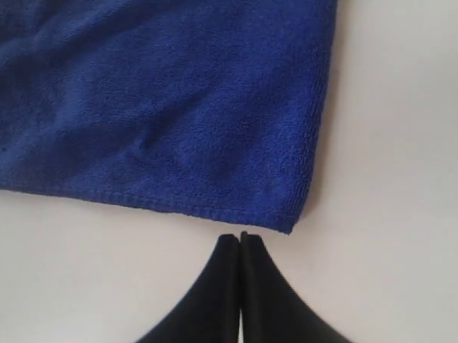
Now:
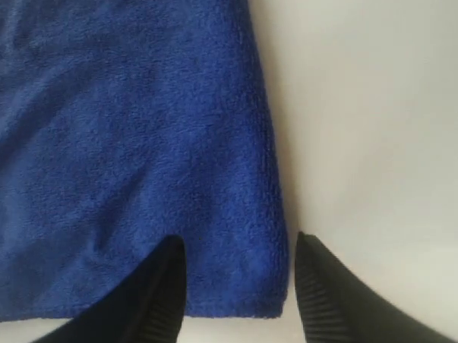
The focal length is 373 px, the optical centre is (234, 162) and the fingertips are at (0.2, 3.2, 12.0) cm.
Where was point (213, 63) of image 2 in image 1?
[298, 18]
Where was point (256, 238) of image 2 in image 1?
[286, 168]
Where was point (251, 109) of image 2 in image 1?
[317, 64]
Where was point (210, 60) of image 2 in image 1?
[295, 14]
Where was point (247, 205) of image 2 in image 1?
[287, 140]
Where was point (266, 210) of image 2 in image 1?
[303, 148]
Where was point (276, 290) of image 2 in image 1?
[293, 211]
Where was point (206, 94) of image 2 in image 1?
[283, 41]
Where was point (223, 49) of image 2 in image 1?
[310, 9]
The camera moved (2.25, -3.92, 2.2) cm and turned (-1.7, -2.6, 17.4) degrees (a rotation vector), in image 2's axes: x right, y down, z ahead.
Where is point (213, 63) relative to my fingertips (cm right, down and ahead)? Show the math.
In image 1: (298, 18)
Lens distortion: small
With the camera's turn undone = (298, 18) rotated by (1.7, 2.6, -17.4) degrees = (267, -11)
Shift in y = -11 - 63 = -74 px
Pixels from centre = -11 - 162 = -173 px
Depth = (focal length * move down - pixels from centre * move ahead) / shift = (373 * (-3.92) - (-173) * 2.2) / (-74) = (-1462.16 - (-380.6)) / (-74) = -1081.56 / (-74) = 14.6 cm
Right of the camera = (x - centre x) * depth / focal length = (213 - 234) * 14.6 / 373 = -0.8 cm
Down from the camera = (y - centre y) * depth / focal length = (63 - 162) * 14.6 / 373 = -3.9 cm
From the fingertips = (right, down, depth) - fingertips = (-0.8, -3.9, 14.6) - (0.2, 3.2, 12.0) = (-1.0, -7.1, 2.6) cm
If I closed now, would that point be between the fingertips? no
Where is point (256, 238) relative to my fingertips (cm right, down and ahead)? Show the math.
In image 1: (286, 168)
Lens distortion: small
With the camera's turn undone = (286, 168) rotated by (1.7, 2.6, -17.4) degrees = (301, 139)
Shift in y = 139 - 238 = -99 px
Pixels from centre = 139 - 162 = -23 px
Depth = (focal length * move down - pixels from centre * move ahead) / shift = (373 * (-3.92) - (-23) * 2.2) / (-99) = (-1462.16 - (-50.6)) / (-99) = -1411.56 / (-99) = 14.3 cm
Right of the camera = (x - centre x) * depth / focal length = (256 - 234) * 14.3 / 373 = 0.8 cm
Down from the camera = (y - centre y) * depth / focal length = (238 - 162) * 14.3 / 373 = 2.9 cm
From the fingertips = (right, down, depth) - fingertips = (0.8, 2.9, 14.3) - (0.2, 3.2, 12.0) = (0.6, -0.3, 2.3) cm
If I closed now, would that point be between the fingertips? no
